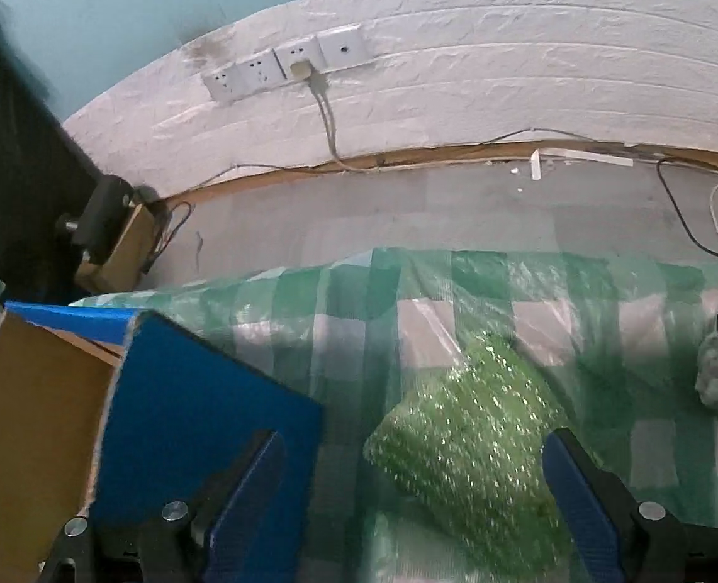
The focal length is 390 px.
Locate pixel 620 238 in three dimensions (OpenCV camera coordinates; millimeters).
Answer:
(461, -107, 572)

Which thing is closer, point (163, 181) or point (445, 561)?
point (445, 561)

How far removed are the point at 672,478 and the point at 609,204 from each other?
0.638 m

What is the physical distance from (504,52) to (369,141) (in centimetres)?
33.3

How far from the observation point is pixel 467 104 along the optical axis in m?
0.651

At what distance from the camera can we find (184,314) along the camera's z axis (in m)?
0.247

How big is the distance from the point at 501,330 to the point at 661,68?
68.5cm

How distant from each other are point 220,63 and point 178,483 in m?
0.762

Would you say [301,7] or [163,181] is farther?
[163,181]

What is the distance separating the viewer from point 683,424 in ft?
0.438

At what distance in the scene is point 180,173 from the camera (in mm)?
903

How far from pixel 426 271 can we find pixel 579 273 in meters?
0.080

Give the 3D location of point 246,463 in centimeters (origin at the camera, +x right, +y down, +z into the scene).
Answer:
(-2.9, 4.1, 8.6)

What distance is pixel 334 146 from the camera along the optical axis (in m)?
0.796

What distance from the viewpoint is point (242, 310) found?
0.231 metres

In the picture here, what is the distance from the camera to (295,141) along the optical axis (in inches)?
31.24

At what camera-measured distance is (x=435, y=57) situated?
1.895 feet

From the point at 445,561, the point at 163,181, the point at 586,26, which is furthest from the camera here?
the point at 163,181

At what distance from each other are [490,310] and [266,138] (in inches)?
29.72

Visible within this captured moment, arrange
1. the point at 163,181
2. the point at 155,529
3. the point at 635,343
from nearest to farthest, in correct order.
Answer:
the point at 155,529
the point at 635,343
the point at 163,181

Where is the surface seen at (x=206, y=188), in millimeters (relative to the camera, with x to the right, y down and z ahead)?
(-411, -277, 950)

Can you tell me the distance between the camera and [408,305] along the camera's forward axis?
19.2cm

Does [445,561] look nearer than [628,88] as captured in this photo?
Yes
